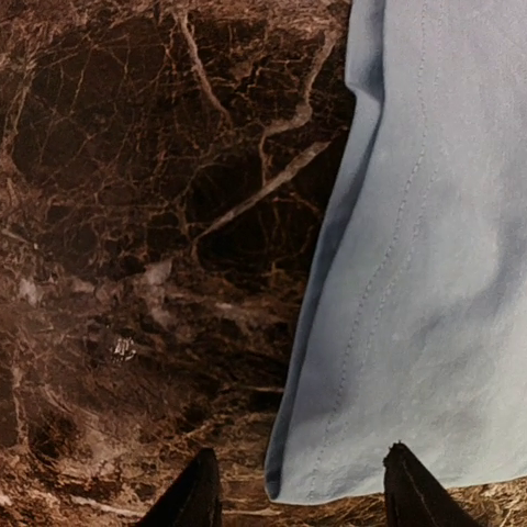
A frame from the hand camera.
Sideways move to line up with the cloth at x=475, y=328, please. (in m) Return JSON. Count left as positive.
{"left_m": -0.058}
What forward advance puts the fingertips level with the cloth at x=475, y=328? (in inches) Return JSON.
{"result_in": 1.3}
